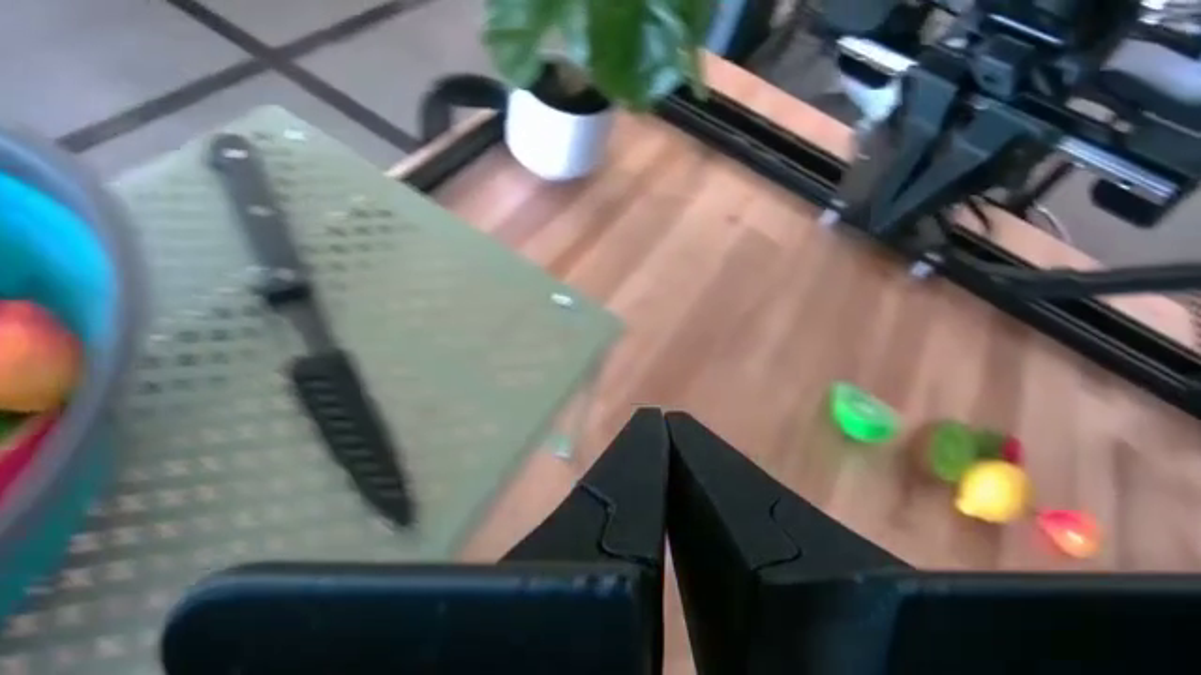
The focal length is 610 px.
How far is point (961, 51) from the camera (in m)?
0.293
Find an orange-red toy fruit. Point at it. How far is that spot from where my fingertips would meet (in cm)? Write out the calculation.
Where the fingertips would meet: at (660, 448), depth ≈ 11.0 cm
Orange-red toy fruit: at (40, 345), depth ≈ 17.9 cm
Forward = object depth - fingertip depth = 17.9 - 11.0 = 6.9 cm
Right of the fingertips ≈ -17.8 cm
Down from the fingertips ≈ -1.8 cm
Straight-line distance = √(forward² + right² + down²) = √(6.9² + (-17.8)² + (-1.8)²) = 19.2 cm
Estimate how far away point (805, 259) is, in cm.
59.7
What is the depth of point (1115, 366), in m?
0.597
